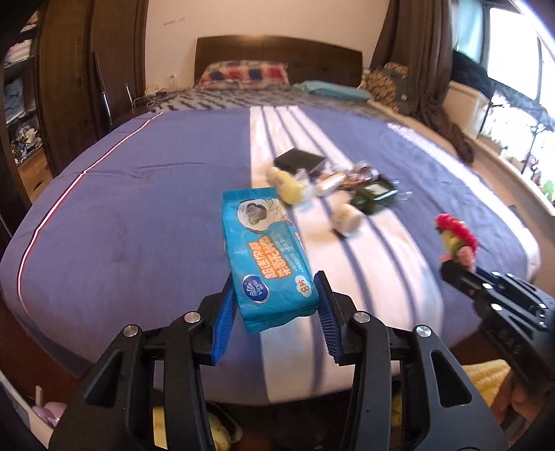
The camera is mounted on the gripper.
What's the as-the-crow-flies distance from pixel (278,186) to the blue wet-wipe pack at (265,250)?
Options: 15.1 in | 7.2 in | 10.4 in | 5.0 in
7.2 in
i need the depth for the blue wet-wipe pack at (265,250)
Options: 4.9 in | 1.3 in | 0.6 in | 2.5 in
4.9 in
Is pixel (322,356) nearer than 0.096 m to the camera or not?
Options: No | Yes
No
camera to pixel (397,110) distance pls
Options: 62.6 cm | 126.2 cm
126.2 cm
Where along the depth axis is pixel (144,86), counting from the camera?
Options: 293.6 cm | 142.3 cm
142.3 cm
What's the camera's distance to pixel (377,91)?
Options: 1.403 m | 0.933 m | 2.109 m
1.403 m
